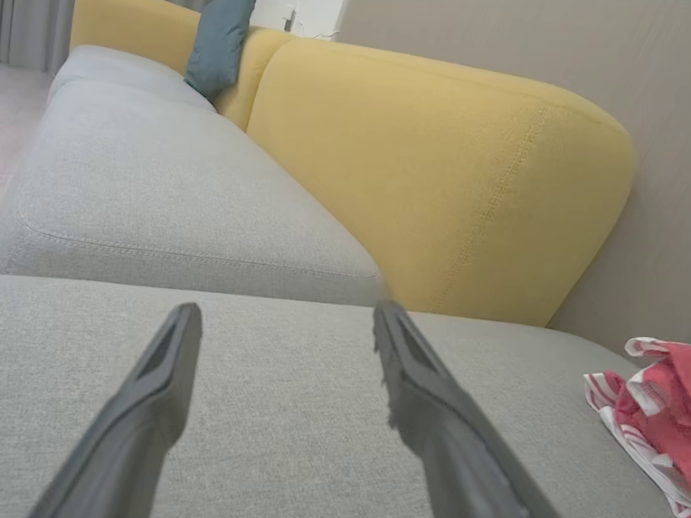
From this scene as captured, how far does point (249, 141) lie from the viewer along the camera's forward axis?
1.229 meters

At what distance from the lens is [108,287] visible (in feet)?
1.161

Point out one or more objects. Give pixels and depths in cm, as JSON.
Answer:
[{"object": "teal cushion", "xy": [222, 32], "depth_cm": 168.1}, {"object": "yellow backrest", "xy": [429, 177], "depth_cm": 75.0}]

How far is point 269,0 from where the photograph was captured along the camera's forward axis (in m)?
2.506

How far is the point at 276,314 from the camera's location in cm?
40.1

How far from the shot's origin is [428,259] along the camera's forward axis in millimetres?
731

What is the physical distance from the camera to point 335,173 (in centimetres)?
98.8

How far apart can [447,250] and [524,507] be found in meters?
0.665

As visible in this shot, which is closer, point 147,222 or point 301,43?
point 147,222

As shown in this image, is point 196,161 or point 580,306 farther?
point 580,306

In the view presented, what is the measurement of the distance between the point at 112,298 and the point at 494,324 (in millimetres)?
496

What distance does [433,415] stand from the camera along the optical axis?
7.6 cm

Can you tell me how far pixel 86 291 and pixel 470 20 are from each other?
3.919ft

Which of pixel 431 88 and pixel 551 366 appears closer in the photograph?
pixel 551 366

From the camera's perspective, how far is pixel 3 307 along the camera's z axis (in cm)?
27.2

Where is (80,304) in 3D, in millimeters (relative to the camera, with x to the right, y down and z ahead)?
(-199, 34, 309)

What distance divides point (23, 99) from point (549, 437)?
8.969ft

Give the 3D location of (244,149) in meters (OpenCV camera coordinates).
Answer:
(-0.250, -0.272, 1.085)
